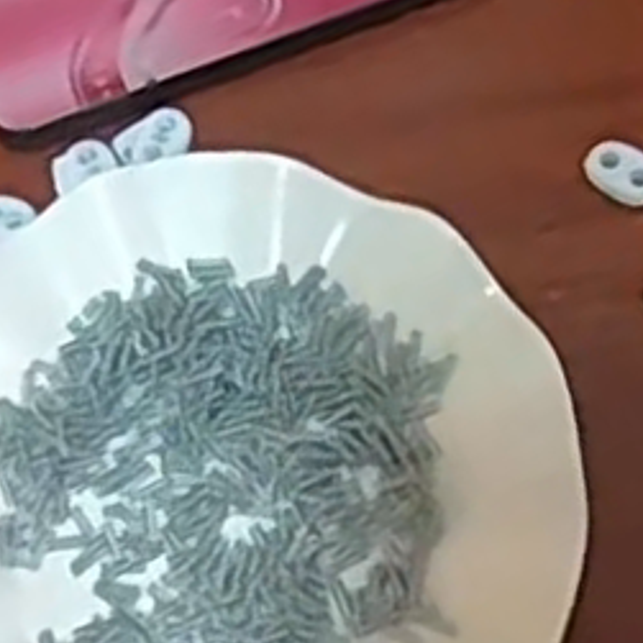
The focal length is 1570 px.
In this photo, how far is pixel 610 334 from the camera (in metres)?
0.427

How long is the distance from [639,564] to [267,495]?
9.8 cm

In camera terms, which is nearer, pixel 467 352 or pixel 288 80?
pixel 467 352

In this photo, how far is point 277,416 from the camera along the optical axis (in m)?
0.416

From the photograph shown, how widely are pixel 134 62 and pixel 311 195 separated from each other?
74 millimetres

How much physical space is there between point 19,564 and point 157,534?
0.036m

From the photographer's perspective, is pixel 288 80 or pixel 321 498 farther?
pixel 288 80

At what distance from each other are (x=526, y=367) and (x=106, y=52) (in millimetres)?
160

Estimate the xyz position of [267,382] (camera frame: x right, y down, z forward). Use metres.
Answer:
(-0.014, 0.016, 0.419)

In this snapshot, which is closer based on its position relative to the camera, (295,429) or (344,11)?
(295,429)

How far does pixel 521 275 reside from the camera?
17.28 inches

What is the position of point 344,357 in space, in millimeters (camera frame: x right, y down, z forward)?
(6, 10, 418)

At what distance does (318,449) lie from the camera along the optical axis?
41.2cm

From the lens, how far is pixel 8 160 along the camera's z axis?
45.9 centimetres

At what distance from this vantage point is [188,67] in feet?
1.516

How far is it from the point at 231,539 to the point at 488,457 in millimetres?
69

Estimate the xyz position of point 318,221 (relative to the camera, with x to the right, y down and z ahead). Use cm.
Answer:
(-0.1, -2.7, 42.6)

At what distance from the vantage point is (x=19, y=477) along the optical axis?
41.5cm

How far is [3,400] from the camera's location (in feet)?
1.375

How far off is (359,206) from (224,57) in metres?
0.074

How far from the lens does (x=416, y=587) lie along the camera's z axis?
0.393 m
